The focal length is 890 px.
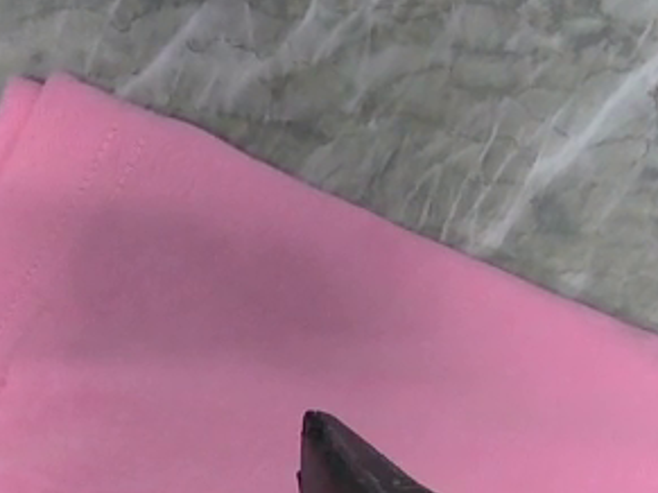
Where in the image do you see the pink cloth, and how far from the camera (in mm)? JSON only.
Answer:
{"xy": [403, 385], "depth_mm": 227}

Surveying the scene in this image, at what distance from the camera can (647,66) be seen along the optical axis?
0.222 meters

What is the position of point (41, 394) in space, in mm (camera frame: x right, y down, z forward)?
(-67, 34, 197)

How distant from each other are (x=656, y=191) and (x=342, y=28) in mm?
90

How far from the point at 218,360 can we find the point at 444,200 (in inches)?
2.56

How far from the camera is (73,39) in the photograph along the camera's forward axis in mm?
181

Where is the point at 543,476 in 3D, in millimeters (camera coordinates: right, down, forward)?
(57, 62, 247)

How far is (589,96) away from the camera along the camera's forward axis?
0.220m

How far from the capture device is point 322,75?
0.199 meters

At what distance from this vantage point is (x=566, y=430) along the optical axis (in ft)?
0.802

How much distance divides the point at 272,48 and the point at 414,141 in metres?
0.040

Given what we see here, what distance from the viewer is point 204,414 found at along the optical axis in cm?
21.2

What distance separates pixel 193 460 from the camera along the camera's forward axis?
21.4 cm

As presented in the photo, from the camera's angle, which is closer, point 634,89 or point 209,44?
point 209,44

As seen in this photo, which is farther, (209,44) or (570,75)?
(570,75)

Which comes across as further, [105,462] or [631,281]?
[631,281]

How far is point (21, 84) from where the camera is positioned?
0.178m

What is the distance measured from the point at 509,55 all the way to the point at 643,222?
57 mm
